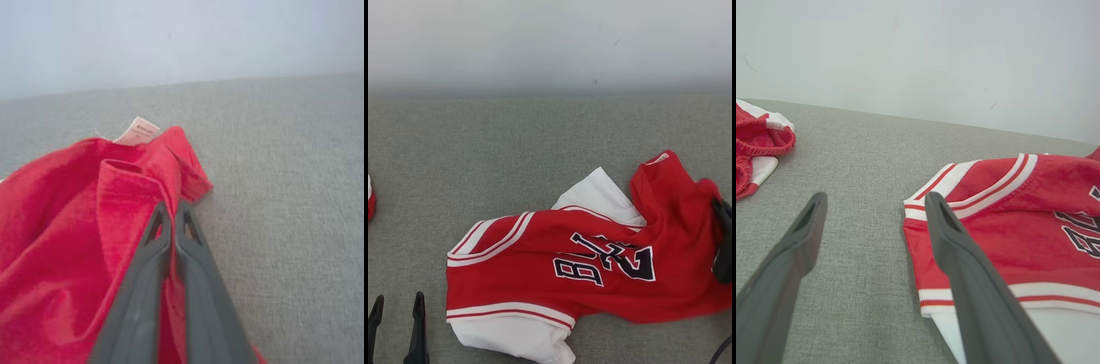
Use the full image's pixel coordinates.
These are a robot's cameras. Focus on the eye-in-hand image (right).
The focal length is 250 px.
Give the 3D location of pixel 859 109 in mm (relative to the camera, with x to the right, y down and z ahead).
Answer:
(-132, -166, 541)

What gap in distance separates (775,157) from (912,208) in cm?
14.5

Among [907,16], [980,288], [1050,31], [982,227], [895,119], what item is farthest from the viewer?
[1050,31]

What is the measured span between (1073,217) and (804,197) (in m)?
0.232

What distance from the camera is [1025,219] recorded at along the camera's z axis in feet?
0.727

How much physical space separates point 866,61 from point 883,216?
41.0cm

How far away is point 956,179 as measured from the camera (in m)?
0.217

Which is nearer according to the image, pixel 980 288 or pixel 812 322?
pixel 980 288

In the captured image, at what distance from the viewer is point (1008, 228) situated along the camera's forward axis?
0.700 feet

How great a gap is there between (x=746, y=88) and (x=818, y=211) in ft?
1.805

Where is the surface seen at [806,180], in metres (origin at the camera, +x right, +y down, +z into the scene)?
(-0.100, -0.001, 0.207)

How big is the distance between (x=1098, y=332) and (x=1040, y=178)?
0.109m

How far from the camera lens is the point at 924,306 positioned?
0.143m

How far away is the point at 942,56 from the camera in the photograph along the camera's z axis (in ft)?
1.688

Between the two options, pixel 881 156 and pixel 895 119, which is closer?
pixel 881 156

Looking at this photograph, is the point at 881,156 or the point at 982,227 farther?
the point at 881,156

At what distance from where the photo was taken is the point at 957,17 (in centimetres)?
47.9

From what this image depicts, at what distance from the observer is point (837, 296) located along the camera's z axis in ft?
0.468

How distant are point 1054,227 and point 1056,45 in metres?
0.484

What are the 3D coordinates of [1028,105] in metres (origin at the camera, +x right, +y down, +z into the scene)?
(0.249, -0.177, 0.611)

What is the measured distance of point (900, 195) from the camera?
22.0 cm

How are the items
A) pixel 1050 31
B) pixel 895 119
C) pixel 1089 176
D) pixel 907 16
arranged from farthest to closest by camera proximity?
pixel 1050 31
pixel 907 16
pixel 895 119
pixel 1089 176

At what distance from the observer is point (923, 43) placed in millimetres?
492
